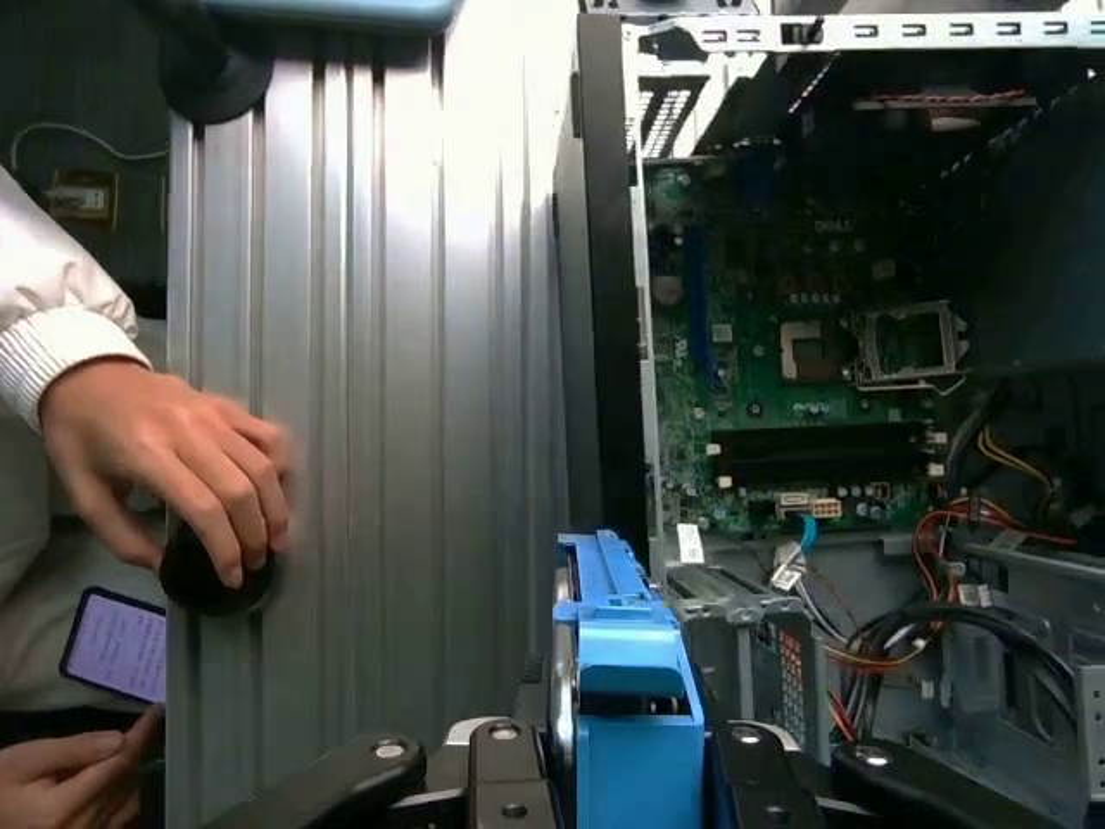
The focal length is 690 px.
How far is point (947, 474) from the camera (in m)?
0.45
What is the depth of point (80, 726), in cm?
61.0
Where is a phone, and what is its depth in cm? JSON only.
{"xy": [113, 645], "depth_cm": 57.6}
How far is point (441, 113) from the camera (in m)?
0.46
